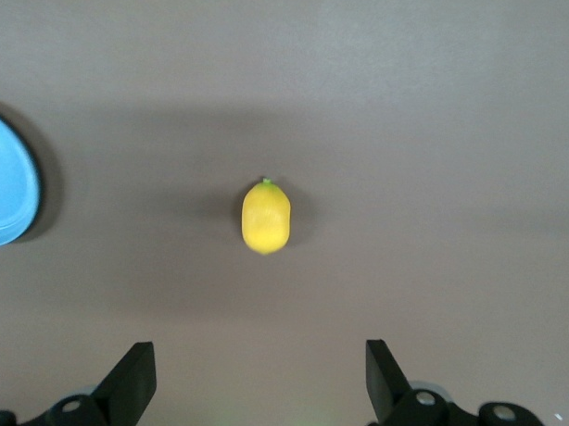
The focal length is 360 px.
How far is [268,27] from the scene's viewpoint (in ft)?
1.295

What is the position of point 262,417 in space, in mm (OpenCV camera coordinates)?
(-36, 342, 594)

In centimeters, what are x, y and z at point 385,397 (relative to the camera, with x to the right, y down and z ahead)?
(3.4, 6.3, 12.0)

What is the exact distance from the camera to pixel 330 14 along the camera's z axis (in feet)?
1.269

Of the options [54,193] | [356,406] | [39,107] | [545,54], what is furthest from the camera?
[356,406]

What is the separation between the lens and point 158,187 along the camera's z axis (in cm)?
46.5

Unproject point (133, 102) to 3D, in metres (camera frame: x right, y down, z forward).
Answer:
(-0.181, -0.133, 0.430)

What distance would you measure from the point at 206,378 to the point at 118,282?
0.682 ft

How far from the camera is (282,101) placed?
0.420 meters

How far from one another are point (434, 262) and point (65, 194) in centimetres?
50.2

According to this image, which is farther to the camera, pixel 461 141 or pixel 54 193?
pixel 54 193

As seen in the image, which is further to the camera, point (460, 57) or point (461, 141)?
point (461, 141)

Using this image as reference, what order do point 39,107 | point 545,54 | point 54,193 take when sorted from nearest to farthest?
point 545,54 → point 39,107 → point 54,193

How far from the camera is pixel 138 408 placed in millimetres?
132

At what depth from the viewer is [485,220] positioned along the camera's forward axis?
0.457 m

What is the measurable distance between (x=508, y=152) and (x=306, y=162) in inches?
9.54

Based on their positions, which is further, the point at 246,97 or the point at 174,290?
the point at 174,290

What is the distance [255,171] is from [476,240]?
302 mm

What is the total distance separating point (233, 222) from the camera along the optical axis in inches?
18.77

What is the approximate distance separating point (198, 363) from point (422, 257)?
375 millimetres

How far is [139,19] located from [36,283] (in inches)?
15.83

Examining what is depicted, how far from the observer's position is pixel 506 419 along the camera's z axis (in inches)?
3.62

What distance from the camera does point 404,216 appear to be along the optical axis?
0.461m
